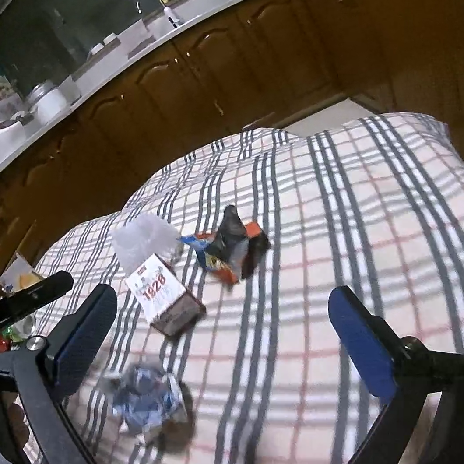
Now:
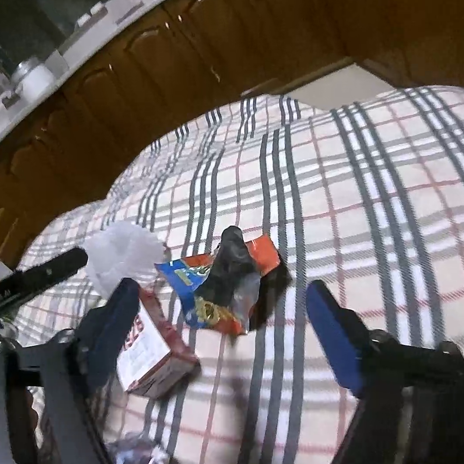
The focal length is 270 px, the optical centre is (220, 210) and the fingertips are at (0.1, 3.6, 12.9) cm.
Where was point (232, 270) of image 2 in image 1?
[230, 242]
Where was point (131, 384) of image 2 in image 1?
[153, 317]
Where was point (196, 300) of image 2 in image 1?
[205, 254]
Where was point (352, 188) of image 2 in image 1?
[315, 187]
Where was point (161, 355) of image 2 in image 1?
[178, 294]
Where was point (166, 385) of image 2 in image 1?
[179, 324]
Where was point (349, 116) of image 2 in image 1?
[319, 140]
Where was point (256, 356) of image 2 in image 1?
[246, 296]
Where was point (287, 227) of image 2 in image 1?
[269, 215]
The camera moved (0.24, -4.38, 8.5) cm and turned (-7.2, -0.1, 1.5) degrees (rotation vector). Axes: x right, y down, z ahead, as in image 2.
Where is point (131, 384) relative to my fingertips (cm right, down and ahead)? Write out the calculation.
Same point in image 1: (153, 317)
Lens distortion: too large to triangulate
Depth by eye ≈ 13.9 cm
Right of the camera ≈ -5.7 cm
Down from the camera ≈ 11.0 cm
From the fingertips = (right, down, depth) - fingertips = (-5.7, 11.0, 13.9) - (0.1, 3.6, 12.9) = (-5.8, 7.4, 1.0) cm
Between the fingers? no
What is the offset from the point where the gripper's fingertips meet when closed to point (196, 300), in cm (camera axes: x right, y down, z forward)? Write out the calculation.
Same point in image 1: (205, 254)
Lens distortion: small
Corrected for the turn = (205, 254) rotated by (7.2, 0.1, -1.5) degrees = (206, 220)
Disparity in y = 220 - 300 = -80 px
Pixels from centre = 220 - 210 = 10 px
Depth = (focal length * move down - pixels from centre * move ahead) / disparity = (270 * (-4.38) - 10 * 8.5) / (-80) = (-1182.6 - 85) / (-80) = -1267.6 / (-80) = 15.8 cm
Right of the camera ≈ -1.5 cm
Down from the camera ≈ 5.5 cm
From the fingertips = (right, down, depth) - fingertips = (-1.5, 5.5, 15.8) - (0.1, 3.6, 12.9) = (-1.6, 1.9, 2.9) cm
Between the fingers? no
